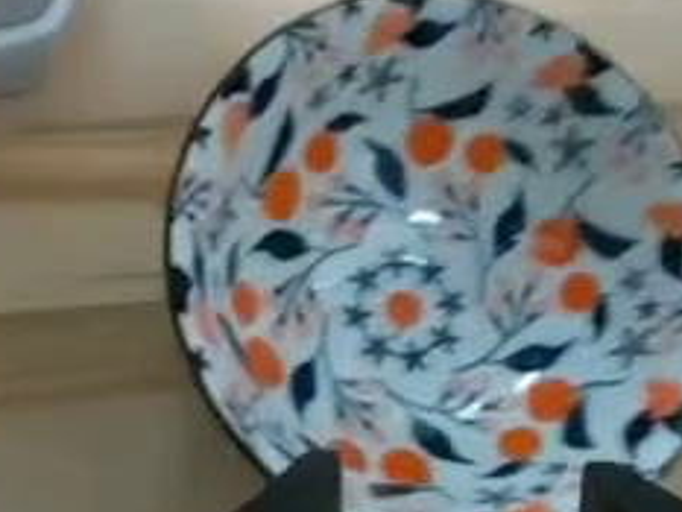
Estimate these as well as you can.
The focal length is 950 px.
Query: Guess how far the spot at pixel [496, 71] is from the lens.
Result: Roughly 233 mm
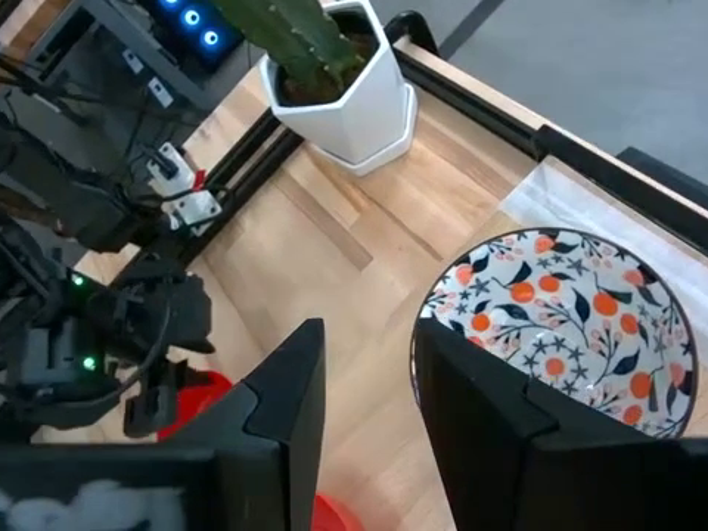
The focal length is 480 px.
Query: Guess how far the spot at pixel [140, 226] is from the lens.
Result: Roughly 567 mm
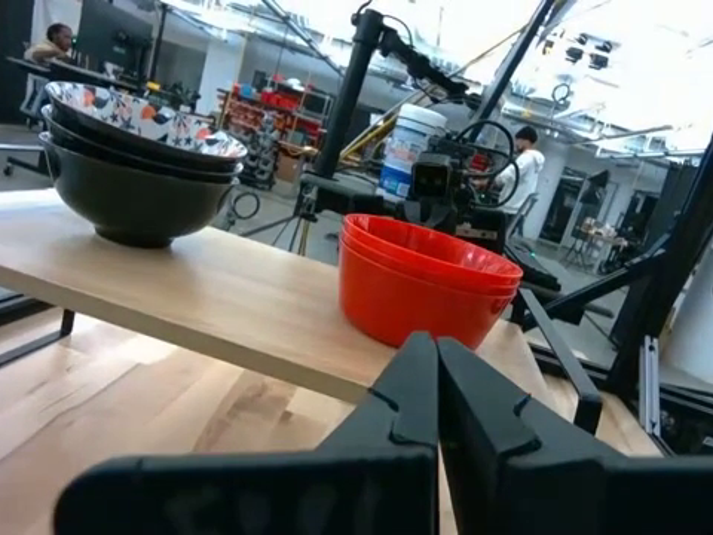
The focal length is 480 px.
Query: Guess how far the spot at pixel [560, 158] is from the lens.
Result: Roughly 4268 mm
